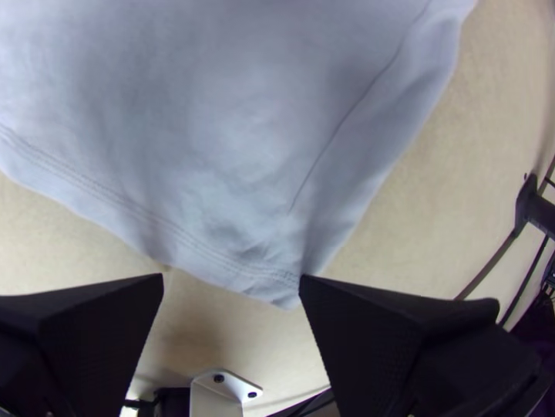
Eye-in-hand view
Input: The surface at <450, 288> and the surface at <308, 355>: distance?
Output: 12.7cm.
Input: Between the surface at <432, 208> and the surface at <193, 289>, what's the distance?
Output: 13.8cm.
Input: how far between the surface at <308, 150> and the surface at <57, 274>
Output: 14.0cm.
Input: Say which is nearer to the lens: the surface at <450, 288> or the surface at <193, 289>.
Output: The surface at <193, 289>.
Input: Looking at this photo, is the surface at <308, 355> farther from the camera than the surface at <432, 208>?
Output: Yes.
